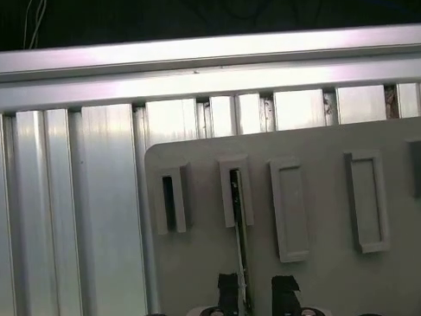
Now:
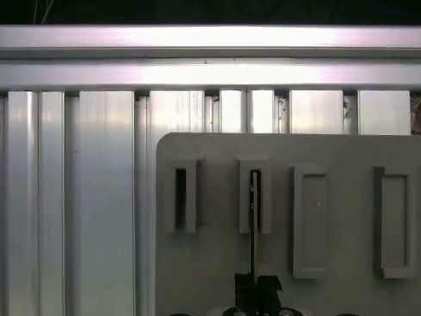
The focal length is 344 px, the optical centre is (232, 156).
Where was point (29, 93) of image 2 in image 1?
[35, 112]
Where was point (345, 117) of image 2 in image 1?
[326, 113]
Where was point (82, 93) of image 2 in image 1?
[84, 108]
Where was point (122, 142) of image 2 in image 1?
[123, 151]
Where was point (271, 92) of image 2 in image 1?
[256, 95]
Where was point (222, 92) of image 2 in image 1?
[212, 98]
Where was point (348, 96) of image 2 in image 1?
[328, 94]
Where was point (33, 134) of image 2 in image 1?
[41, 150]
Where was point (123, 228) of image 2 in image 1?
[130, 229]
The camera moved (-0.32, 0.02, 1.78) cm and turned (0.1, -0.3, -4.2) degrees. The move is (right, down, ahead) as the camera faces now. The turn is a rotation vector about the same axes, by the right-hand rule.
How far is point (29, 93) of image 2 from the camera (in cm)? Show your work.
Same point in image 1: (35, 112)
Lens distortion: small
With the camera's turn undone = (35, 112) rotated by (-0.1, 0.3, 4.2) degrees = (41, 99)
Shift in x = 41 − 29 = 12 px
Pixels from centre = 41 − 232 = -191 px
Depth = (focal length × move right − pixels from centre × move ahead) ÷ shift = (344 × (-0.32) − (-191) × 1.78) ÷ 12 = (-110.08 − (-339.98)) ÷ 12 = 229.9 ÷ 12 = 19.2 cm
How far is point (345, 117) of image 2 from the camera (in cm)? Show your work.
Same point in image 1: (326, 113)
Lens distortion: small
With the camera's turn undone = (326, 113) rotated by (-0.1, 0.3, 4.2) degrees = (331, 121)
Shift in x = 331 − 345 = -14 px
Pixels from centre = 331 − 232 = 99 px
Depth = (focal length × move right − pixels from centre × move ahead) ÷ shift = (344 × (-0.32) − 99 × 1.78) ÷ (-14) = (-110.08 − 176.22) ÷ (-14) = -286.3 ÷ (-14) = 20.4 cm
